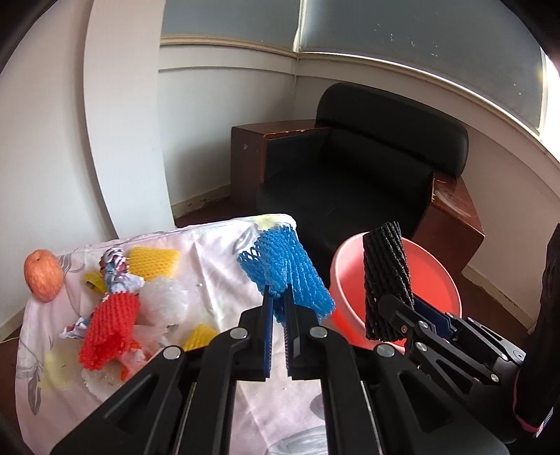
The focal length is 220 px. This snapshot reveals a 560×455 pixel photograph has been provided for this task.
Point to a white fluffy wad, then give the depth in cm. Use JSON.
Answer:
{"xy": [164, 301], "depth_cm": 19.8}

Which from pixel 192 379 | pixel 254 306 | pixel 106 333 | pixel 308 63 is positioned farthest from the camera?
pixel 308 63

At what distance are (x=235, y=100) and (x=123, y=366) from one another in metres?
1.273

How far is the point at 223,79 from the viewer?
0.891 meters

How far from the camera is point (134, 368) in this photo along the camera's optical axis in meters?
0.143

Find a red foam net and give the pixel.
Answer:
[112, 325]

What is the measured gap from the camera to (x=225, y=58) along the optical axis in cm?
78.7

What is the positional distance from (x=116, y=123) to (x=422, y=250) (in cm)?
91.4

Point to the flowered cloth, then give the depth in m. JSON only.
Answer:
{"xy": [210, 252], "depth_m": 0.316}

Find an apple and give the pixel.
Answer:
(42, 276)

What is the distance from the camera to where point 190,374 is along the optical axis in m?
0.062

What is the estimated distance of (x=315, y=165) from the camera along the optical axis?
0.995 metres

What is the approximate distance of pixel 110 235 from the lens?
77.4 centimetres

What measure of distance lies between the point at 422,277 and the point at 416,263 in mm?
28

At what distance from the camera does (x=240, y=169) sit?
0.817 m

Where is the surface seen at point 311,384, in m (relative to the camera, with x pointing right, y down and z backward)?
(0.035, 0.155, -0.188)

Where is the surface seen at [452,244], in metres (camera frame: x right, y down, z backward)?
(0.437, 0.016, -0.411)

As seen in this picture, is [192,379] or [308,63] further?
[308,63]

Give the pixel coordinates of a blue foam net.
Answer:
(287,273)

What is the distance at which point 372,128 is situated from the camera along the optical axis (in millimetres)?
864

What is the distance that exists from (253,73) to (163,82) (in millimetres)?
541

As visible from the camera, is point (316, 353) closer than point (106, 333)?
Yes
